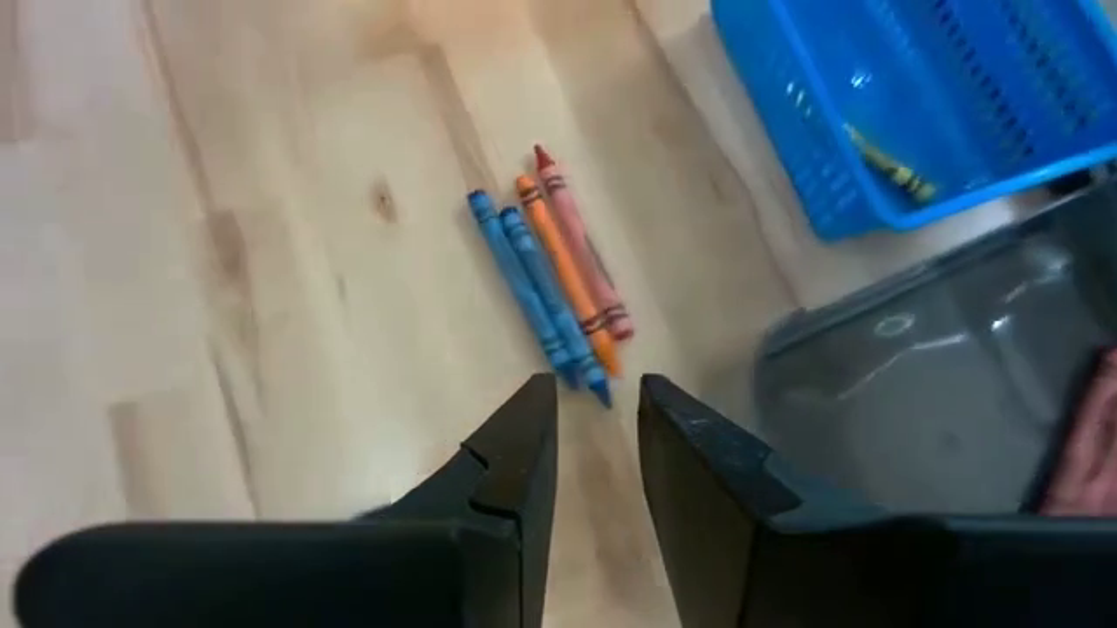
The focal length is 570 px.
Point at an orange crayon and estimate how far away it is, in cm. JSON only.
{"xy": [590, 320], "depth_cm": 22.5}
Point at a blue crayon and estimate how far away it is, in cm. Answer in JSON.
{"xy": [526, 245], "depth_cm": 23.1}
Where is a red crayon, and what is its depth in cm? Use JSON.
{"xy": [590, 269], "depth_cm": 22.9}
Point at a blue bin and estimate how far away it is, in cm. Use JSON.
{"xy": [971, 81], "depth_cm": 24.7}
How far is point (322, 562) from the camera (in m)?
0.033
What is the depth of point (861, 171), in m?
0.187
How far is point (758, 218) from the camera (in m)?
0.244
